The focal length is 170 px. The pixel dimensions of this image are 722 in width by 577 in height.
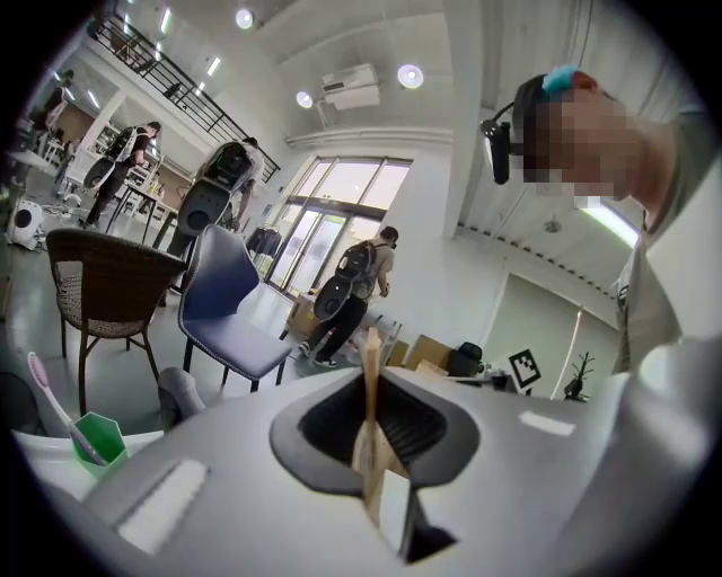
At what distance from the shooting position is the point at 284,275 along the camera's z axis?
150.84 inches

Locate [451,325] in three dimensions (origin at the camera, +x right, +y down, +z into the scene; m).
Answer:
(1.345, 0.600, 2.427)

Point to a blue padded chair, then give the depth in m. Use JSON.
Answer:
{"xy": [231, 303], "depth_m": 0.727}

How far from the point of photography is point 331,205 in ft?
12.586

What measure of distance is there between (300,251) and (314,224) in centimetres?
74.4

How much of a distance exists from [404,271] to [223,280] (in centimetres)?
255.7

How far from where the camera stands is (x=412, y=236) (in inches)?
114.34

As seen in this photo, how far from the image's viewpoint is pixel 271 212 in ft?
13.604

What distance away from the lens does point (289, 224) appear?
4198mm

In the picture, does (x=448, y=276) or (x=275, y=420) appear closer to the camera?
(x=275, y=420)

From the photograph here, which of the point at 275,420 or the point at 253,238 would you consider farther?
the point at 253,238

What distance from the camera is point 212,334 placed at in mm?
506

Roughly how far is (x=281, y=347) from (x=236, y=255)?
0.492 metres

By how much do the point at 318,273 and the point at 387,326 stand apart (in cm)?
197.8

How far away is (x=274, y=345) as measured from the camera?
0.719m

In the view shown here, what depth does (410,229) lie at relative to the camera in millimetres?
2942

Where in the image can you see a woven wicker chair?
(106, 286)

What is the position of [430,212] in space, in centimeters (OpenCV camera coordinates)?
(121.4, -136.6, 288.4)

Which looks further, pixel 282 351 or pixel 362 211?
pixel 362 211
